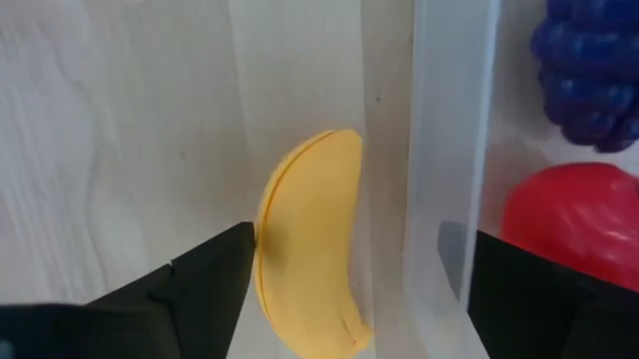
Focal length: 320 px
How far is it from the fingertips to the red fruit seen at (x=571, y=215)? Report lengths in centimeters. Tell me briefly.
6.9 centimetres, roughly.
